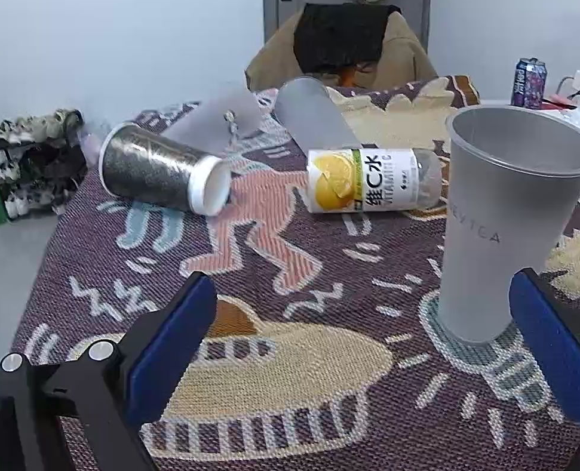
distance from camera to the spot at pixel (144, 363) (centimeters)? Tell me briefly. -> The distance between the lens and the spot at pixel (144, 363) is 8.0 centimeters.
Between the spot at pixel (327, 330) and the spot at pixel (304, 335), how far is it (centimeters)? Tell me briefly. -> Between the spot at pixel (304, 335) and the spot at pixel (327, 330), the distance is 1.7 centimeters.
What's the range from the camera to the spot at pixel (482, 18) (centimeters)? Tell me briefly. -> The z-distance from the camera to the spot at pixel (482, 18) is 120.7 centimeters.
I'd like the distance from the camera to the spot at pixel (480, 185). (Unit: centimeters) Tell me briefly. -> The spot at pixel (480, 185) appears at a camera distance of 15.0 centimeters.
please estimate depth for the spot at pixel (100, 267)
(Unit: centimeters) Tell me briefly. -> The distance from the camera to the spot at pixel (100, 267) is 32.1 centimeters.
